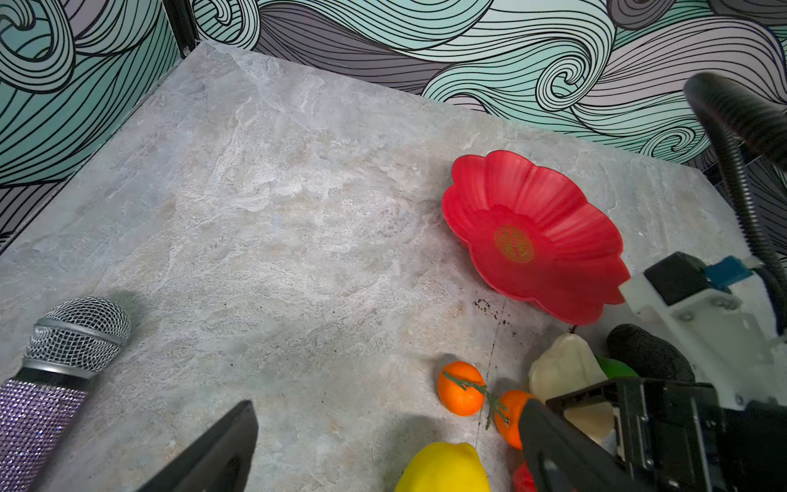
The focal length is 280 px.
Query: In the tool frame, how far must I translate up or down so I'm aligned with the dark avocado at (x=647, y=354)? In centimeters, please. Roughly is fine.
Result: The up/down offset of the dark avocado at (x=647, y=354) from the tool axis, in the tool frame, is 13 cm down.
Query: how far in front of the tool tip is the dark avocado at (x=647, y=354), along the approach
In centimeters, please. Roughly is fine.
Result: Around 15 cm forward.
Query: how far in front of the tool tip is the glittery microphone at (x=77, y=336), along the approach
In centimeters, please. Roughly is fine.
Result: Around 9 cm forward.
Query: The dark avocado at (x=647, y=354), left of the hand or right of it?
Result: Going by the photo, right.
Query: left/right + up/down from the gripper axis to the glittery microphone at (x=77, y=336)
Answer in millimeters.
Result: It's 211 mm to the left and 45 mm down.
